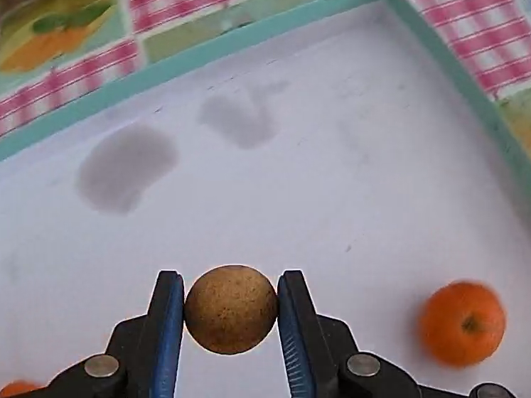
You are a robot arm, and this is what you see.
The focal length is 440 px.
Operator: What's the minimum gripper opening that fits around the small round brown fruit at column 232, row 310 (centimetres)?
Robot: I'd estimate 2.3 centimetres.
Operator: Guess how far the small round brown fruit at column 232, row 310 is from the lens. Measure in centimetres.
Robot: 10.4 centimetres.
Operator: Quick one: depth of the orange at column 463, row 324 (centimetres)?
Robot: Looks like 13.7 centimetres.
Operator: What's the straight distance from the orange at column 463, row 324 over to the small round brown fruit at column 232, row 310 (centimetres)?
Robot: They're about 9.5 centimetres apart.
